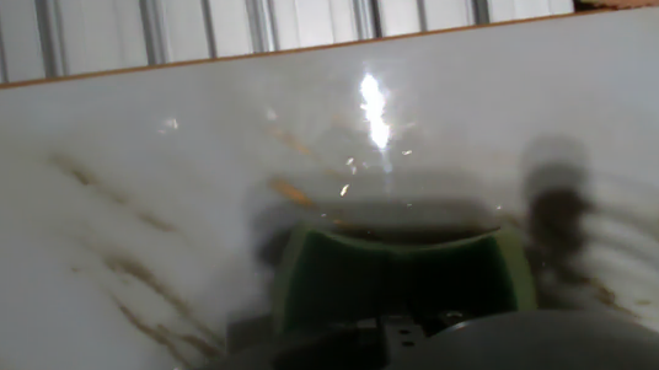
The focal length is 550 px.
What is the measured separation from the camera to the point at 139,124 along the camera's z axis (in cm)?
23.4

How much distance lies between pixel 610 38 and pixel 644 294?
10.7 centimetres

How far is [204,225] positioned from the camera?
0.236 m

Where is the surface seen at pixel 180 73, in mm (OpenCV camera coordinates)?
(-63, -48, 234)

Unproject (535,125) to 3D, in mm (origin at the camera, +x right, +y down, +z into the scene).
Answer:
(85, -25, 234)

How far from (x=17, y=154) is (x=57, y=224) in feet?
0.113

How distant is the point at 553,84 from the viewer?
23.4cm

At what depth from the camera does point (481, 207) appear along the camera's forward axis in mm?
236

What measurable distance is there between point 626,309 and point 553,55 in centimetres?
10.9

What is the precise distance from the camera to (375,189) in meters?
0.235

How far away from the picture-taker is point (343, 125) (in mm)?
234

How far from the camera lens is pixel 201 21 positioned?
234 millimetres

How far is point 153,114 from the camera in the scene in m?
0.234

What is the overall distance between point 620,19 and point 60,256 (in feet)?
0.834

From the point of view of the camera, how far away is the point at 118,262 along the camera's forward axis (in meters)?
0.236

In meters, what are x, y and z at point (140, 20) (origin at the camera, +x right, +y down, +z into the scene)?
(-0.080, -0.070, 0.234)

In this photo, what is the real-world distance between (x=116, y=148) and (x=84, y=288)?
0.062 metres

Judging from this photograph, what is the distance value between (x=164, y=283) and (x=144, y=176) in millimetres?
47
